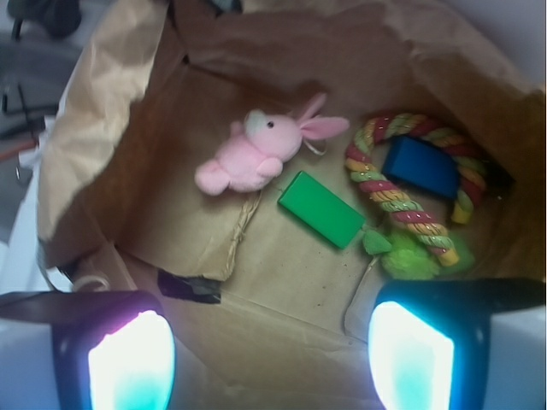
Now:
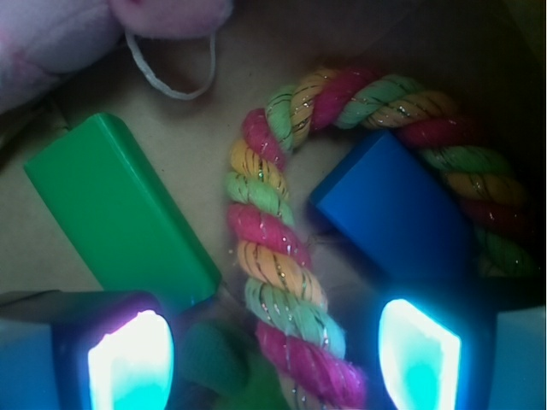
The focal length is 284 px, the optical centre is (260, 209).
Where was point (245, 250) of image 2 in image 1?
[377, 193]
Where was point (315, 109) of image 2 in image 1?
[374, 137]
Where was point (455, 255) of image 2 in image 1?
[450, 168]
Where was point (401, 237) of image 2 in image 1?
[426, 170]
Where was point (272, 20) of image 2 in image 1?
[340, 108]
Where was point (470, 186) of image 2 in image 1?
[442, 142]
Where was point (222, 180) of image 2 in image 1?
[344, 179]
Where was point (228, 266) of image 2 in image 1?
[361, 212]
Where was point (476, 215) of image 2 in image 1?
[450, 151]
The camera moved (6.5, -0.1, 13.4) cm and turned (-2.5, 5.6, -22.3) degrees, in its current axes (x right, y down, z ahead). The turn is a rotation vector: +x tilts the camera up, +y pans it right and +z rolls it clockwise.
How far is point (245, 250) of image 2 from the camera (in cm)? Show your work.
In image 1: (377, 193)
Lens distortion: small
Corrected for the turn = (377, 193) rotated by (2.5, -5.6, 22.3) degrees = (346, 220)
Parallax in x = 346 - 245 = 101 px
Pixels from centre = 346 - 260 = 86 px
Depth = (focal length · move right - pixels from centre · move ahead) / parallax = (284 · 6.5 - 86 · 13.4) / 101 = (1846 - 1152.4) / 101 = 693.6 / 101 = 6.9 cm
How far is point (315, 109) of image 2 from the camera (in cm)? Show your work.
In image 1: (374, 137)
Lens distortion: small
Corrected for the turn = (374, 137) rotated by (2.5, -5.6, 22.3) degrees = (365, 169)
Parallax in y = 169 - 109 = 60 px
Pixels from centre = 169 - 209 = -40 px
Depth = (focal length · move down - pixels from centre · move ahead) / parallax = (284 · (-0.1) - (-40) · 13.4) / 60 = (-28.4 - (-536)) / 60 = 507.6 / 60 = 8.5 cm
